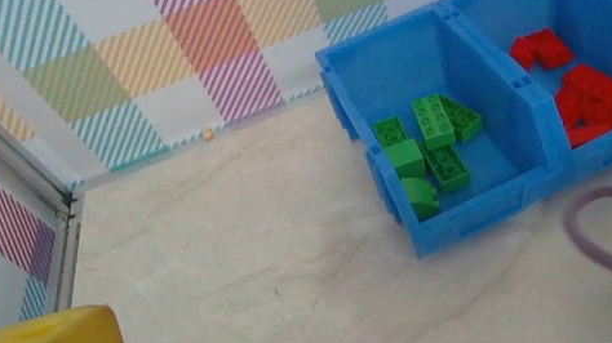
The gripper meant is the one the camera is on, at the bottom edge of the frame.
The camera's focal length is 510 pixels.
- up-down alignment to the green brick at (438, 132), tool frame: Down 152 millimetres.
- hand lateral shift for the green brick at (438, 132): Right 72 millimetres.
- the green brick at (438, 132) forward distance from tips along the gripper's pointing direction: 412 millimetres.
